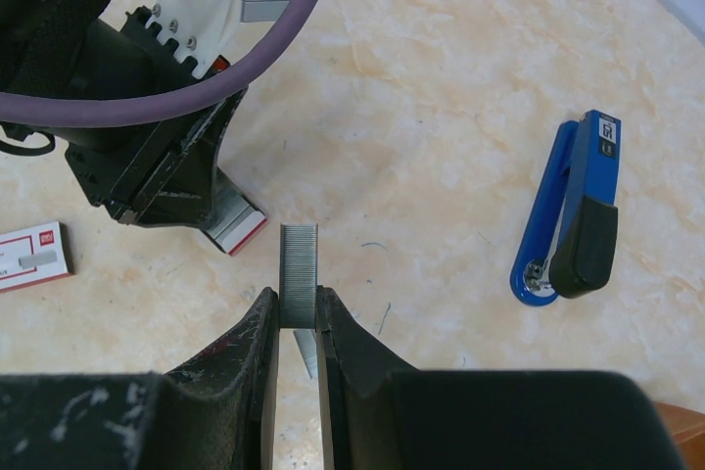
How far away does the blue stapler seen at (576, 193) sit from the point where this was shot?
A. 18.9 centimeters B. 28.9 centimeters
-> B.
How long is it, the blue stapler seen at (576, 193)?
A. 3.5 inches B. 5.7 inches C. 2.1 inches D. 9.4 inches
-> B.
